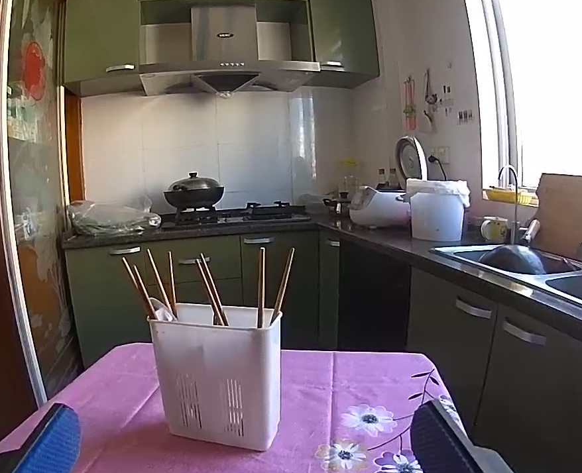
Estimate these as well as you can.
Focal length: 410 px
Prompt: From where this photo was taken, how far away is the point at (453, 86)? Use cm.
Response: approx. 173.8cm

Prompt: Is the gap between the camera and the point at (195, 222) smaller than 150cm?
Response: no

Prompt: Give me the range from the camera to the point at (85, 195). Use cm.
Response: approx. 223.9cm

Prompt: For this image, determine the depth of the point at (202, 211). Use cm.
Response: approx. 217.9cm

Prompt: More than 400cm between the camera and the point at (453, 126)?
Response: no

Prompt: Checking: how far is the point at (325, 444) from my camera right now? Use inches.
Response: approx. 17.2in

